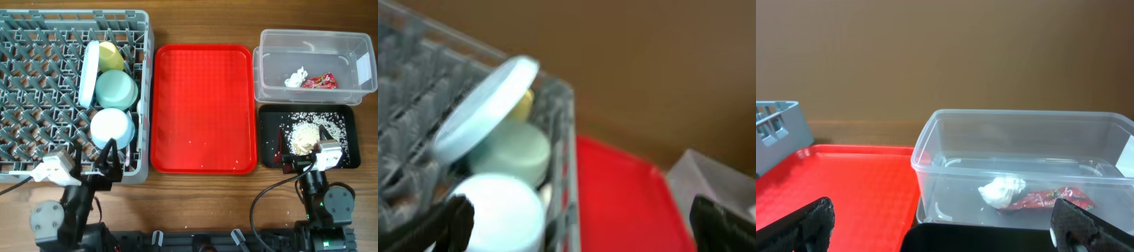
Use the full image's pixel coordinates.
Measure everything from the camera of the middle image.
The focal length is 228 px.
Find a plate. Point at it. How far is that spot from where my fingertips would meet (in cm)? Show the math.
Where the fingertips would meet: at (580, 207), depth ≈ 9.5 cm
Plate: at (487, 105), depth ≈ 23.8 cm
Forward = object depth - fingertip depth = 23.8 - 9.5 = 14.3 cm
Right of the fingertips ≈ -9.9 cm
Down from the fingertips ≈ -5.6 cm
Straight-line distance = √(forward² + right² + down²) = √(14.3² + (-9.9)² + (-5.6)²) = 18.3 cm
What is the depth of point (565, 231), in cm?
27.0
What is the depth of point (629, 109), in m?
0.727
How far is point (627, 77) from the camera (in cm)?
66.4
